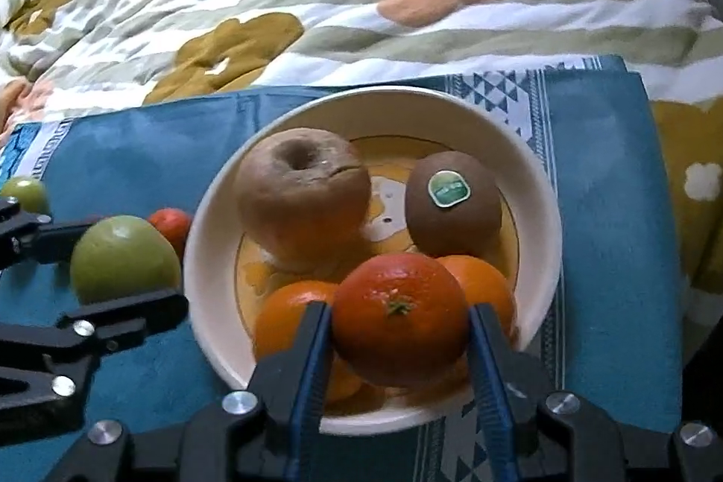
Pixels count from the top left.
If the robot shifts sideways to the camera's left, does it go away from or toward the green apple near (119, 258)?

toward

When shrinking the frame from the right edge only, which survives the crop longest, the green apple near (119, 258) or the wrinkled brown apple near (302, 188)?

the green apple

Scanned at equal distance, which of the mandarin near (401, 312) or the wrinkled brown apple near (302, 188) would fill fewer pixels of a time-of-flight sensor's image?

the mandarin

